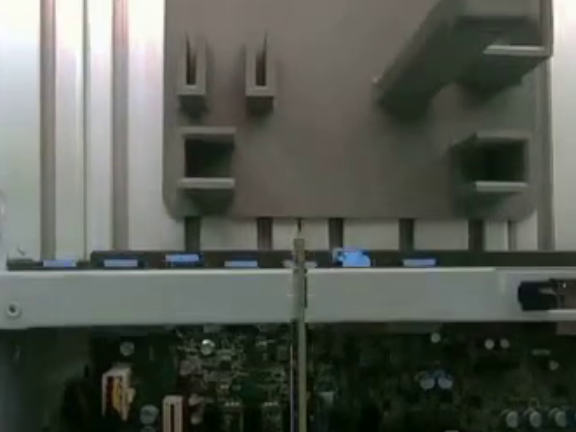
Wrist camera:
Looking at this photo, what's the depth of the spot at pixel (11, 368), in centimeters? 21.9cm.
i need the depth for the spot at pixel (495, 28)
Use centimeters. 26.1cm.
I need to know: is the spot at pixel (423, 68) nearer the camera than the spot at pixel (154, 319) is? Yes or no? No.
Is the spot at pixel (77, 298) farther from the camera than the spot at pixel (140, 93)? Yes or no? No.
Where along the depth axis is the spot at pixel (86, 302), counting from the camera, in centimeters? 20.5cm.
